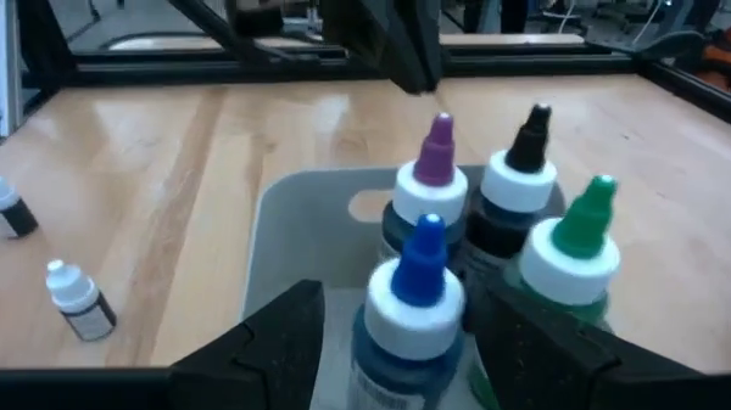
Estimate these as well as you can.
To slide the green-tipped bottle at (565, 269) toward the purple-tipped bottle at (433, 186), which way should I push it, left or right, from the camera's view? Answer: left
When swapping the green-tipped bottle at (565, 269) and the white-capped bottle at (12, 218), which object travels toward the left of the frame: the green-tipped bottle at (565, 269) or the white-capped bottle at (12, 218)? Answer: the green-tipped bottle
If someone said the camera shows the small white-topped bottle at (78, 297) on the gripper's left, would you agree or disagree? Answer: agree
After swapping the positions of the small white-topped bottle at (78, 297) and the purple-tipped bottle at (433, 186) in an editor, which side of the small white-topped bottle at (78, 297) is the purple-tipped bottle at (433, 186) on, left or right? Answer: left
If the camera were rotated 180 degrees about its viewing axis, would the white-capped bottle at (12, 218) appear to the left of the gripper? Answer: no
